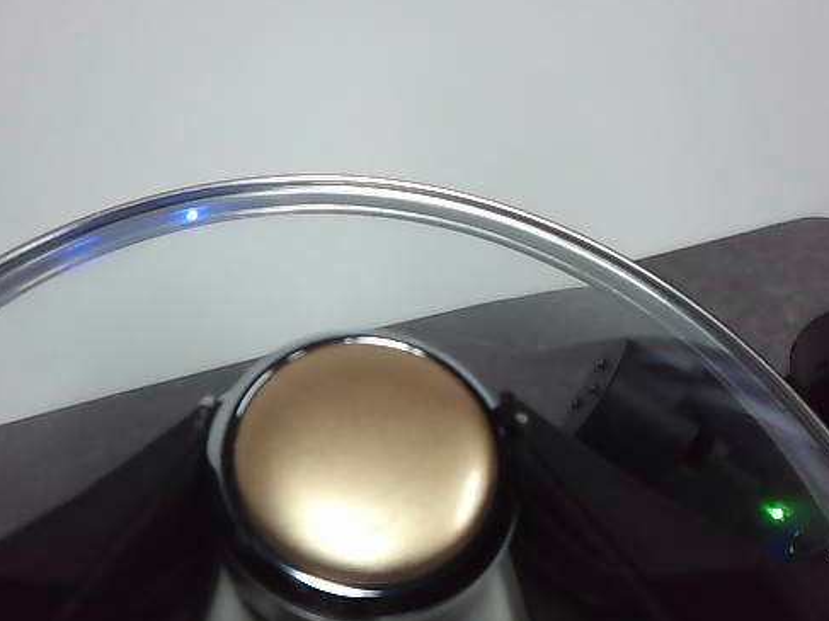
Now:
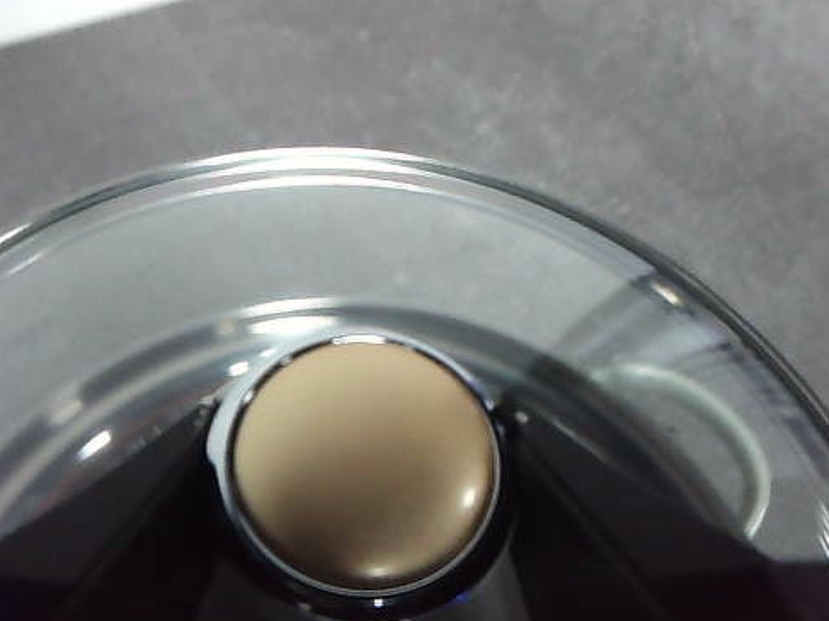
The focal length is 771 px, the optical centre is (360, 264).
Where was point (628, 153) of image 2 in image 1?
hidden
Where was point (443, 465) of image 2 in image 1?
moved
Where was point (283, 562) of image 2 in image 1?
moved
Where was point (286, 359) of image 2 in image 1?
moved
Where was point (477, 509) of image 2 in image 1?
moved
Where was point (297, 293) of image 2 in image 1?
hidden
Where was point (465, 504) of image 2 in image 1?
moved
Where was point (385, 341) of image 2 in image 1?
moved
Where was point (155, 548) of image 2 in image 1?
on the gripper
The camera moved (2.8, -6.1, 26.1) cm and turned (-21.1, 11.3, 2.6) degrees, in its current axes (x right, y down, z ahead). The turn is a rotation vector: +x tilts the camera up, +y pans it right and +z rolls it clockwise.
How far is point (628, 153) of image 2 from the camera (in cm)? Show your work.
In image 1: hidden, so can't triangulate
Depth ≈ 54.3 cm
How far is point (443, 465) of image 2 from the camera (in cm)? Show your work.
In image 1: it moved, so can't triangulate
Depth ≈ 9.9 cm
